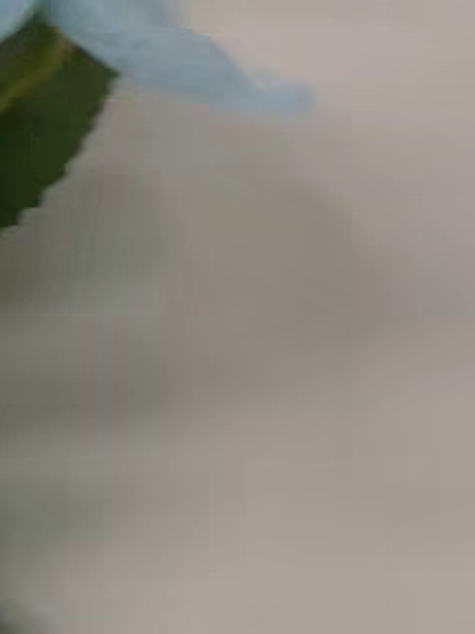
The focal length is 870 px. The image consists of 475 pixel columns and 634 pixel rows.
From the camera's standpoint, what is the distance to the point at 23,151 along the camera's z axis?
0.181 meters

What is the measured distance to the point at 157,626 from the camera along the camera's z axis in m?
0.167

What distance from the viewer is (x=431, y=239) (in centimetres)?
18.0

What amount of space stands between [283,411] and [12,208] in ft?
0.225

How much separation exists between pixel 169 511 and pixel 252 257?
54mm

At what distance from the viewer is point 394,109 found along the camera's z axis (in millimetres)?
185

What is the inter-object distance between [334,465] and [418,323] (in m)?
0.033

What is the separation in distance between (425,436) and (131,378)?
0.196 ft

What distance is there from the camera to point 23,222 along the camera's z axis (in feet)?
0.591

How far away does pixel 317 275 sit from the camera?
0.179 m

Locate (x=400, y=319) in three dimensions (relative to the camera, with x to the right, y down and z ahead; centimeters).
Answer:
(3.3, 0.1, 17.7)

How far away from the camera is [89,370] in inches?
6.90

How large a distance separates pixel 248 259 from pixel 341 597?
0.070m

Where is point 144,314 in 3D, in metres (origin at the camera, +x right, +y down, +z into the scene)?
(-0.019, 0.000, 0.177)

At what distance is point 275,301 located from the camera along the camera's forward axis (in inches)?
7.00

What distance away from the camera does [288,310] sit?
0.178 metres

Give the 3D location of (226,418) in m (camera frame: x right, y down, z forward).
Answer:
(-0.002, 0.021, 0.174)

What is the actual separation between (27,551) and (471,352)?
0.098 metres
